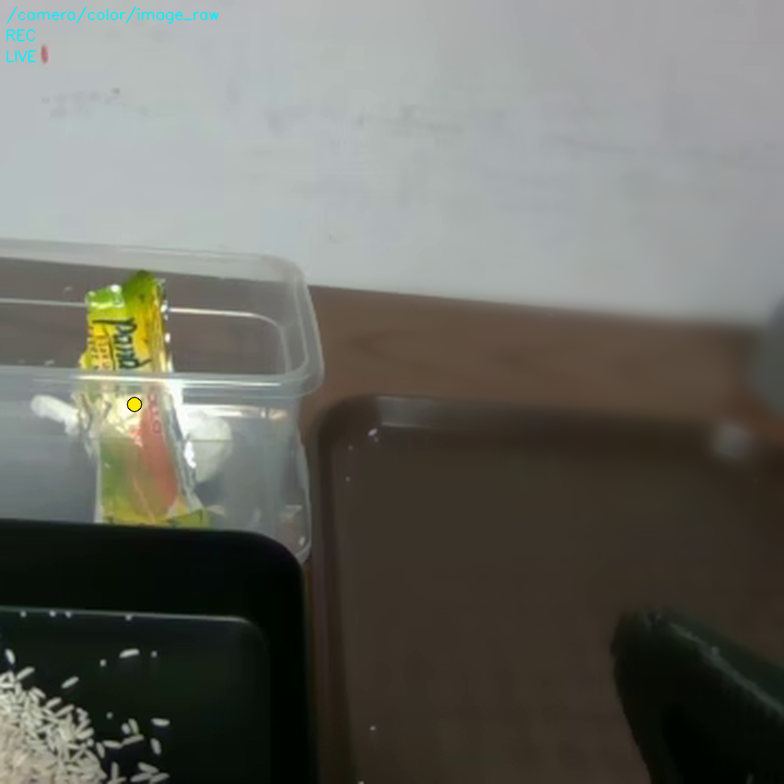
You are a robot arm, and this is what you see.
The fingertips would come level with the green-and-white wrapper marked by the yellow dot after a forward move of 0.191 metres.
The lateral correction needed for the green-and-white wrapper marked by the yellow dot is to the left.
